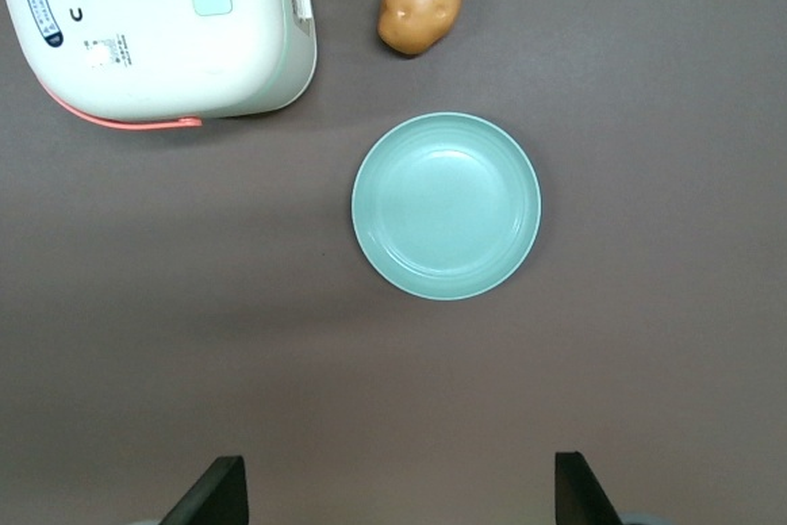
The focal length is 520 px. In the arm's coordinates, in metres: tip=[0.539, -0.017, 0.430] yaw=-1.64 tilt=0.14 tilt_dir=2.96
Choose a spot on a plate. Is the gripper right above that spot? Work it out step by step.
Plate: pixel (446, 207)
Where the gripper would land: (437, 215)
Gap right in the image ≈ 0.010 m
Gap up in the image ≈ 0.008 m
Image right, in the arm's axes = (cos(yaw), sin(yaw)) = (cos(-1.64), sin(-1.64)) = (-0.069, -0.998)
Image up, in the arm's axes = (-sin(yaw), cos(yaw)) = (0.998, -0.069)
Move = gap right · image right + gap up · image up = 0.010 · (-0.069, -0.998) + 0.008 · (0.998, -0.069) = (0.007, -0.011) m
New position = tip + move = (0.539, -0.017) + (0.007, -0.011) = (0.546, -0.028) m
Length of the move = √(0.007² + (-0.011)²) = 0.013 m
Lined up (within 0.02 m)? 0.013 < 0.02, so yes
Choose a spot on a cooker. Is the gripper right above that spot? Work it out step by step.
Cooker: pixel (156, 26)
Where the gripper would land: (437, 215)
Gap right in the image ≈ -0.186 m
Gap up in the image ≈ 0.163 m
Image right, in the arm's axes = (cos(yaw), sin(yaw)) = (cos(-1.64), sin(-1.64)) = (-0.069, -0.998)
Image up, in the arm's axes = (-sin(yaw), cos(yaw)) = (0.998, -0.069)
Move = gap right · image right + gap up · image up = -0.186 · (-0.069, -0.998) + 0.163 · (0.998, -0.069) = (0.176, 0.174) m
New position = tip + move = (0.539, -0.017) + (0.176, 0.174) = (0.715, 0.157) m
Length of the move = √(0.176² + 0.174²) = 0.247 m
Lined up (within 0.02 m)? 0.247 ≥ 0.02, so no
